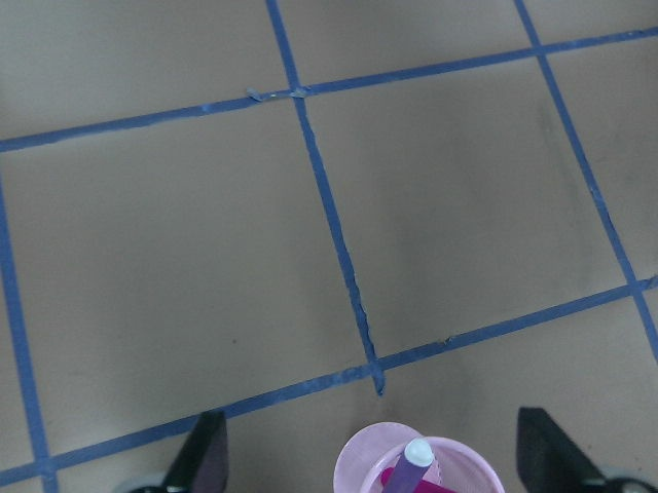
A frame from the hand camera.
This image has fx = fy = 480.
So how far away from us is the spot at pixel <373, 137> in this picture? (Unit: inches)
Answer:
16.3 in
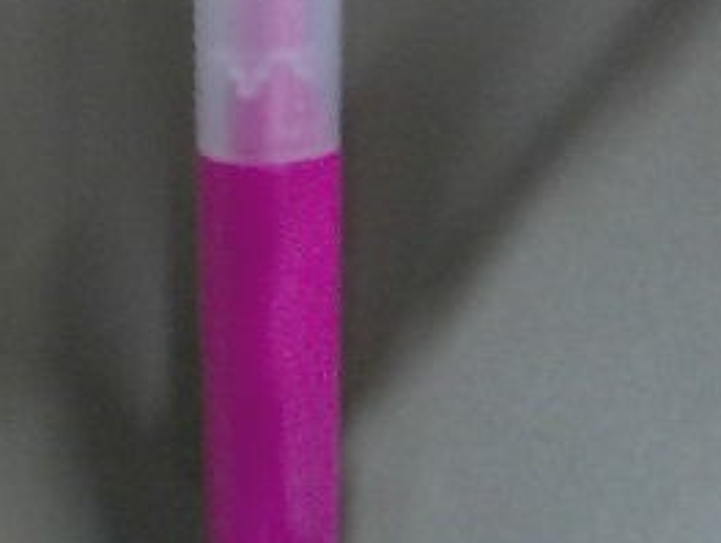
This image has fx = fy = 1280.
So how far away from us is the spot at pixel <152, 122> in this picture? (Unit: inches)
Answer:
5.7 in
